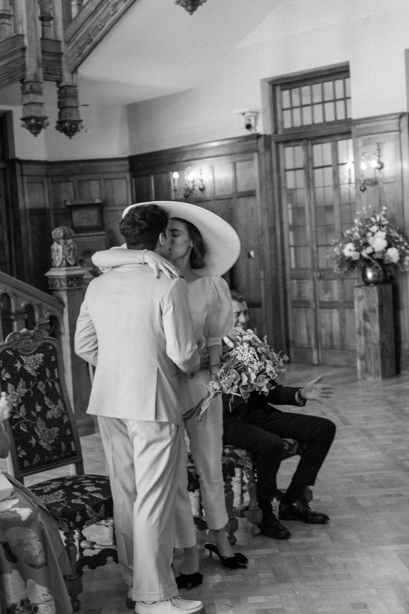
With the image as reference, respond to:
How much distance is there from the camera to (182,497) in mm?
3273

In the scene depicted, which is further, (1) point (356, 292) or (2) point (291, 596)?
(1) point (356, 292)

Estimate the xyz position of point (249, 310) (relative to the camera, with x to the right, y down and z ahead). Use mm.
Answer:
(558, 47, 9750)

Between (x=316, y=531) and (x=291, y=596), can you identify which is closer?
(x=291, y=596)

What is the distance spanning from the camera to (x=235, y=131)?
32.0 ft

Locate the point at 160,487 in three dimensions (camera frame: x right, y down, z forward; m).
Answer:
(-0.17, 0.68, 2.97)

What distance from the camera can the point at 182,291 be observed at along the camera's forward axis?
295 centimetres

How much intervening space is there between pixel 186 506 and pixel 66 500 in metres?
0.49

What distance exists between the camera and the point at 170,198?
10555 mm

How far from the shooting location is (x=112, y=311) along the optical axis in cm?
299

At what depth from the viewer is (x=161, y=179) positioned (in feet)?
35.0

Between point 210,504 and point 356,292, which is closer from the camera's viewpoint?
point 210,504

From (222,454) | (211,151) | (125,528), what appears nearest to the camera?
(125,528)

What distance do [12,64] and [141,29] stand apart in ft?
4.70

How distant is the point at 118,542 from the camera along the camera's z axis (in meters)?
3.17

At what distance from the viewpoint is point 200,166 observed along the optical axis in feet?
33.4

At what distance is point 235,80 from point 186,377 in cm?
712

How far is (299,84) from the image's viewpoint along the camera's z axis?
30.8 feet

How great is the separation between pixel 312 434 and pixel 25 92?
5.65 meters

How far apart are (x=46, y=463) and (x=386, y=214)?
5.87 metres

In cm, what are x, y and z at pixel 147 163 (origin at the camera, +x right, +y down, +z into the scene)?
(-79, -196, 1083)

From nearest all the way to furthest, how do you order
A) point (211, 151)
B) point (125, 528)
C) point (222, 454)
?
point (125, 528) → point (222, 454) → point (211, 151)

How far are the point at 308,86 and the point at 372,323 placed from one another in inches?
117
